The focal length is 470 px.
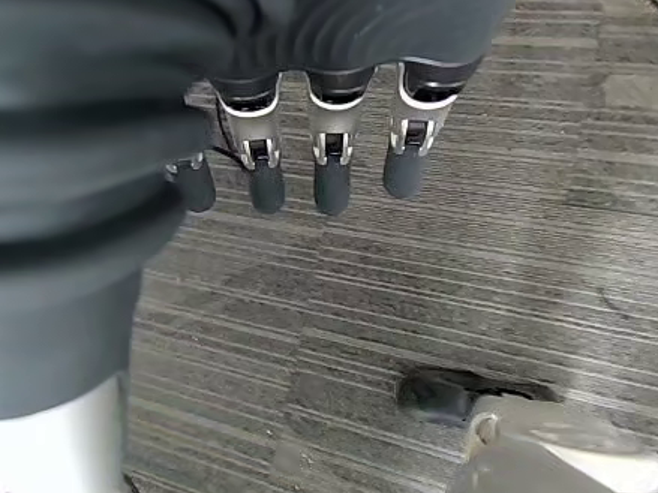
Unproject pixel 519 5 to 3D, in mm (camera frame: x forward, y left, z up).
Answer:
(580, -224, 286)

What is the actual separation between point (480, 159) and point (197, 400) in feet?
1.67

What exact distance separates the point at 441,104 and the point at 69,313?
12.2cm

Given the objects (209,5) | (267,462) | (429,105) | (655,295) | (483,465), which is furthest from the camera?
(267,462)

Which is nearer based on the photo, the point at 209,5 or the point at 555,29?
the point at 209,5

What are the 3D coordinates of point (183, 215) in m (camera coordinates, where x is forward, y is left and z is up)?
(0.075, 0.023, 0.005)

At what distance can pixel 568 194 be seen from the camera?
1.849 ft

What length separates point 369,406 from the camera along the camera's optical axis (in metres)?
0.61

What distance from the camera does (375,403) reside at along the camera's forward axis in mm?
612

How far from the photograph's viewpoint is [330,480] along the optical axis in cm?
62.5

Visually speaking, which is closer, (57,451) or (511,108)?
(57,451)

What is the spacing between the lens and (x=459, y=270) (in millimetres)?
590

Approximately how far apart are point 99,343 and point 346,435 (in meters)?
0.61

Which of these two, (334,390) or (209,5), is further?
(334,390)

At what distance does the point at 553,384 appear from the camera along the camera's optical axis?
0.56 metres

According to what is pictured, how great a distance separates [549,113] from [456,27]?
539mm

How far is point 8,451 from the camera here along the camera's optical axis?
6.1 centimetres

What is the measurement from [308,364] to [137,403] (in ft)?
0.94

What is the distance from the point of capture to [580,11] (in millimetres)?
565

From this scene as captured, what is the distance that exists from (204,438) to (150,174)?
69.5cm

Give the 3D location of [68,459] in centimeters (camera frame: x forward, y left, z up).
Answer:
(6.6, 3.8, -3.1)

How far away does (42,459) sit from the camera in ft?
0.21

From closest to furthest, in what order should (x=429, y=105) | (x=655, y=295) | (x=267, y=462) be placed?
(x=429, y=105) < (x=655, y=295) < (x=267, y=462)
